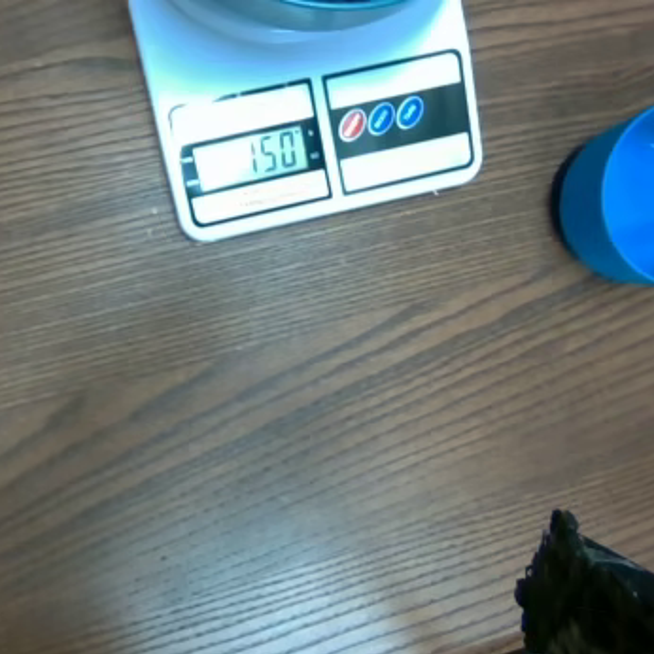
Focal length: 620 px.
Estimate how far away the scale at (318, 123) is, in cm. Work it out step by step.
Real size ≈ 15.1 cm
Edges: (158, 123), (469, 57)
Size in pixels = sqrt((469 - 158)^2 + (123 - 57)^2) = 318 px
Depth = focal length * real size / size in pixels = 620 * 15.1 / 318 = 29.4 cm
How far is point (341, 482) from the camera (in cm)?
32.7
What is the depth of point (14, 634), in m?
0.32
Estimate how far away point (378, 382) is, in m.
0.32
